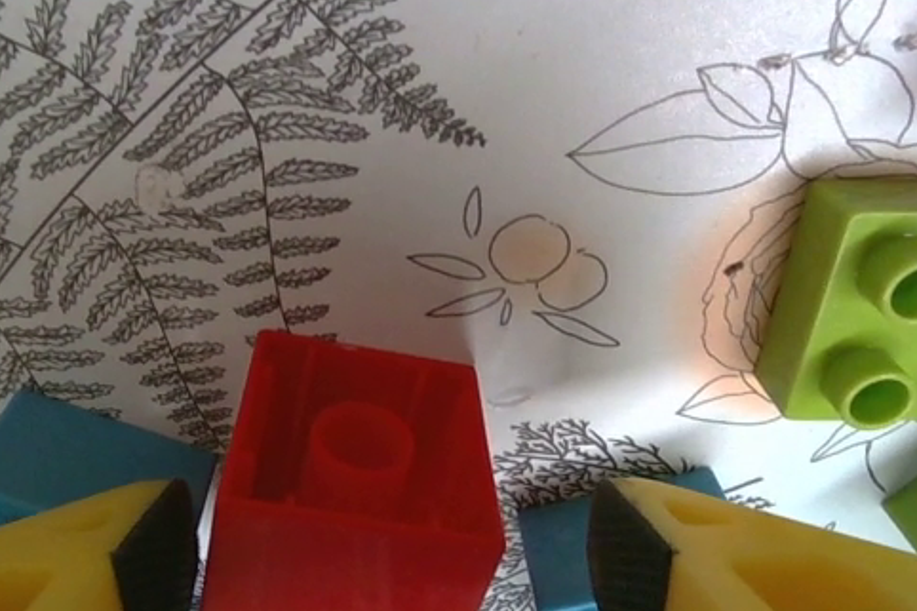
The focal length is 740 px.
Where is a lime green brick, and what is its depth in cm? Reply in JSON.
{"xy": [872, 341], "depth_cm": 9.3}
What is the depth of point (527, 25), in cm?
8.4
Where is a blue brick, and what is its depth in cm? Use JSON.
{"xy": [48, 455], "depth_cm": 10.2}
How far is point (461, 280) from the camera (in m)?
0.100
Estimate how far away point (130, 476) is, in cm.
10.6
